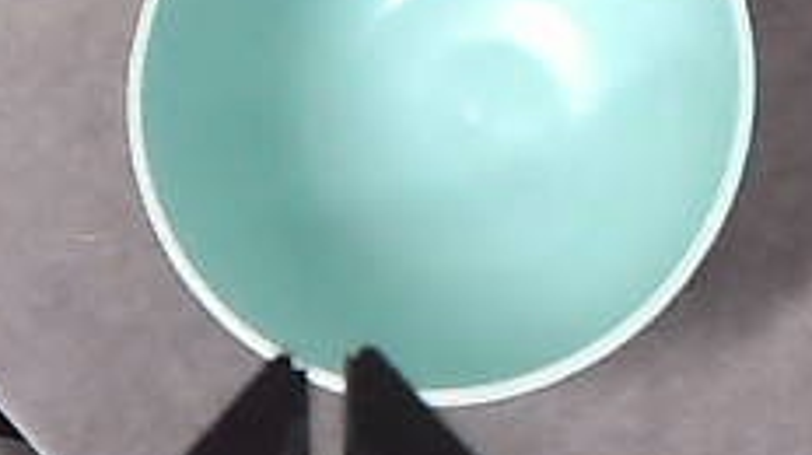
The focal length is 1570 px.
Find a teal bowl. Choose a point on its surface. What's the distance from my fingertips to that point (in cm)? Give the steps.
Where the fingertips would meet: at (330, 405), depth: about 12.3 cm
Teal bowl: at (442, 75), depth: about 34.5 cm
Forward = object depth - fingertip depth = 34.5 - 12.3 = 22.2 cm
Right of the fingertips: about 2.6 cm
Down from the fingertips: about -1.9 cm
Straight-line distance = sqrt(forward^2 + right^2 + down^2) = sqrt(22.2^2 + 2.6^2 + (-1.9)^2) = 22.4 cm
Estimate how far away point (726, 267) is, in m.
0.328
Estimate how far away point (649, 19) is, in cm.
32.2
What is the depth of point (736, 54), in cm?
28.3
